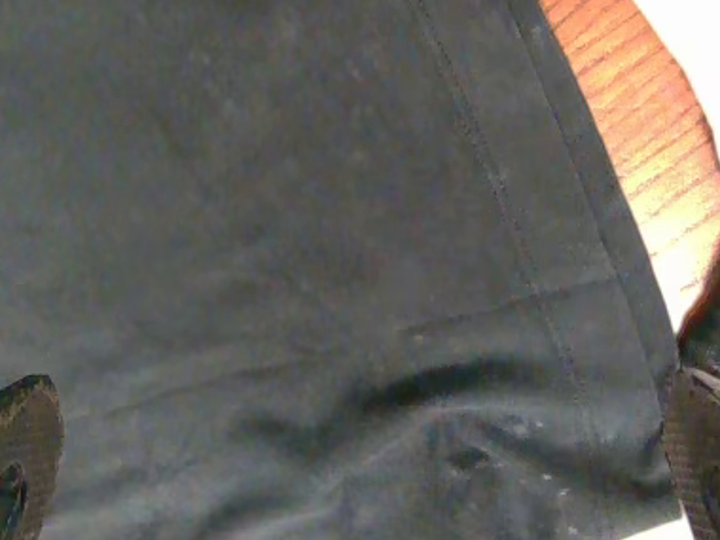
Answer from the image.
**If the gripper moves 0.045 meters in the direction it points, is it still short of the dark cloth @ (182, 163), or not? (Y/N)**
Y

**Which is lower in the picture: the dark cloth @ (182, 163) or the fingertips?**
the fingertips

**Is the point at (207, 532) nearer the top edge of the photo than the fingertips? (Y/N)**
N

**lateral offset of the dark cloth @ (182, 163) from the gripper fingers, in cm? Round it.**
left by 5

